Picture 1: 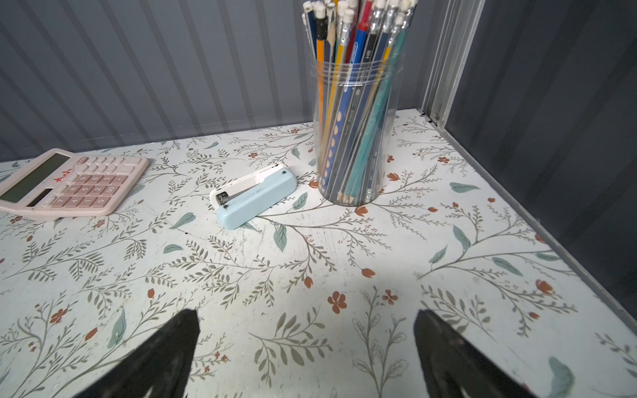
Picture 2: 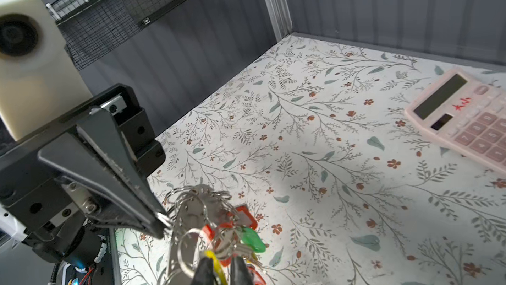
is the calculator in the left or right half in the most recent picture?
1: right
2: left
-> 1
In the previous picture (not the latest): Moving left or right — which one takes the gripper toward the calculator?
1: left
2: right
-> 1
